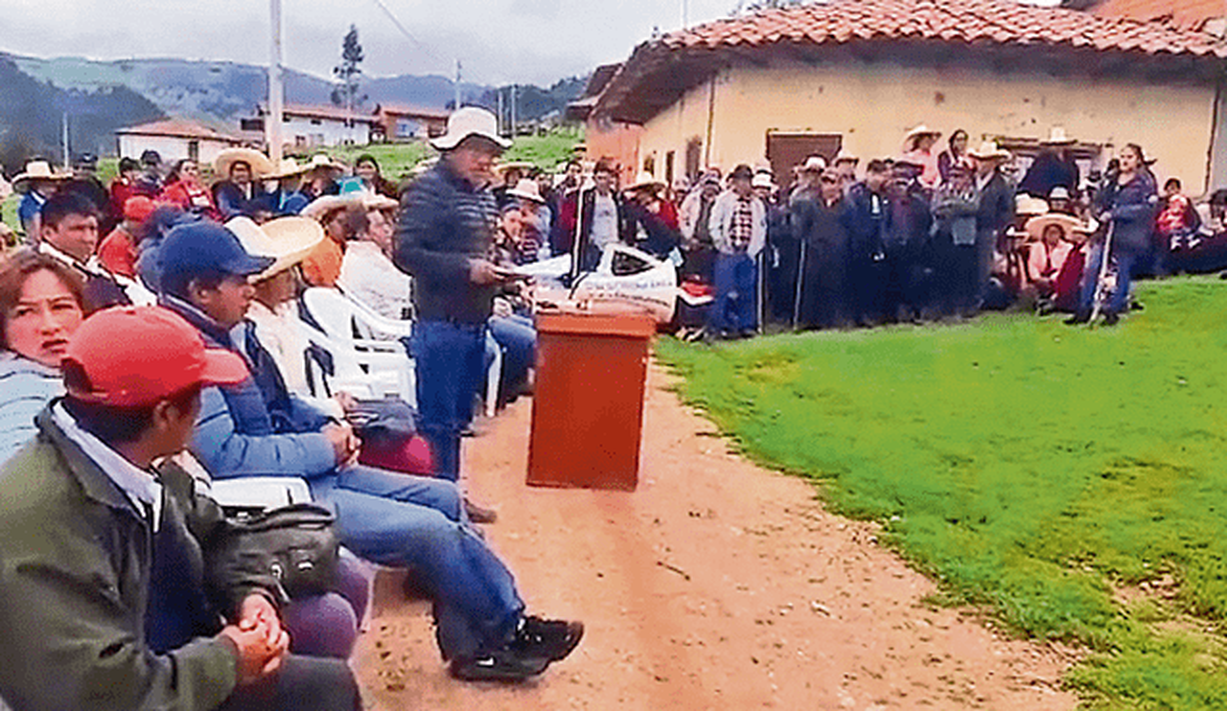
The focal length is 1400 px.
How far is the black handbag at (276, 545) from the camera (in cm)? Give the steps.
Opposite edges: (226, 532), (335, 532)
Actual size ≈ 24.3 cm
Apparent size = 335 - 226 = 109 px
Distance from the camera = focal length · actual size / apparent size = 1400 · 24.3 / 109 = 312.1 cm
